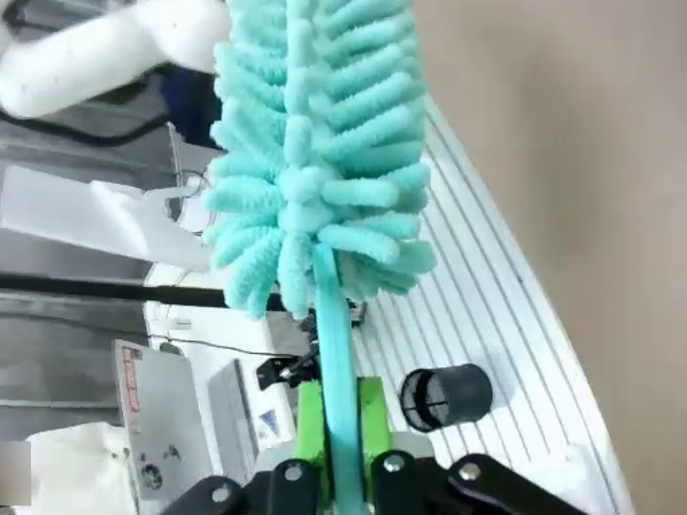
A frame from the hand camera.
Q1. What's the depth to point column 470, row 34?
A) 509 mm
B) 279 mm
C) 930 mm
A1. A)

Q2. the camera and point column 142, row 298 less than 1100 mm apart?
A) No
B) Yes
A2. B)

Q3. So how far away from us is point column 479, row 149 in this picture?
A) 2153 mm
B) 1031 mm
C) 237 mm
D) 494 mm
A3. D)

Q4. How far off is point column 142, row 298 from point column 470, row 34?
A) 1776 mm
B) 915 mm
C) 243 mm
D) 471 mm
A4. D)

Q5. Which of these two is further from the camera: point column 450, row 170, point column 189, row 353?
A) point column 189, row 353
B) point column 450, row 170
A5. A)

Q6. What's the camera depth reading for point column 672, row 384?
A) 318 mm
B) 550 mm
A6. A)

